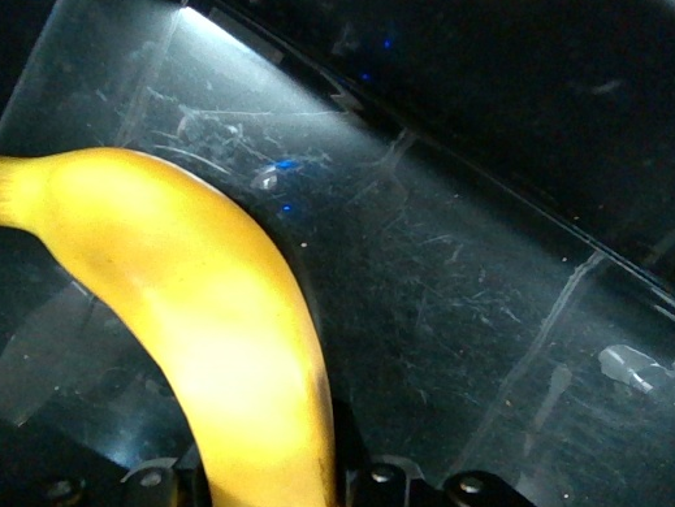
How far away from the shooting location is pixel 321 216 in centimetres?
14.3

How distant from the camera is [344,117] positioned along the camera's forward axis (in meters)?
0.137

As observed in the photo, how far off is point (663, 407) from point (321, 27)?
15.5 cm

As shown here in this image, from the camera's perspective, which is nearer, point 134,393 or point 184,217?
point 184,217

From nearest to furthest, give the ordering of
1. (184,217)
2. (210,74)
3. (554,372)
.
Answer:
(184,217) → (210,74) → (554,372)

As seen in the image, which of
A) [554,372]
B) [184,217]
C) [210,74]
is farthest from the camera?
[554,372]

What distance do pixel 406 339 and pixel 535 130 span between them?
0.253 ft

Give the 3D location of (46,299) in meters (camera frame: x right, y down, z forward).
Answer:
(-0.086, 0.014, 0.144)

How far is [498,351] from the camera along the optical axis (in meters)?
0.155

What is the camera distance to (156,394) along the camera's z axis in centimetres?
15.2

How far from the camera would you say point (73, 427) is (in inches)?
6.02

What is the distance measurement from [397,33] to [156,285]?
0.070 meters

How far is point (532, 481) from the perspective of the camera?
16.7 cm

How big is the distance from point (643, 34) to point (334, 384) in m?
0.124

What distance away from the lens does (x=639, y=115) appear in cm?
6.8

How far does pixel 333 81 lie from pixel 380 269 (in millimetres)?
54

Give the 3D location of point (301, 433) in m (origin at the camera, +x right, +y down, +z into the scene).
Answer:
(-0.008, 0.041, 0.114)

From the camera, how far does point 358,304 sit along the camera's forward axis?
149 millimetres

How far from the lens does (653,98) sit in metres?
0.063

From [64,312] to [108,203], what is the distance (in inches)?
2.25

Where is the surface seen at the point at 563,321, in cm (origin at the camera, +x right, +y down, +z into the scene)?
(6.8, 2.0, 15.5)

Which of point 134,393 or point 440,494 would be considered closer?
point 440,494
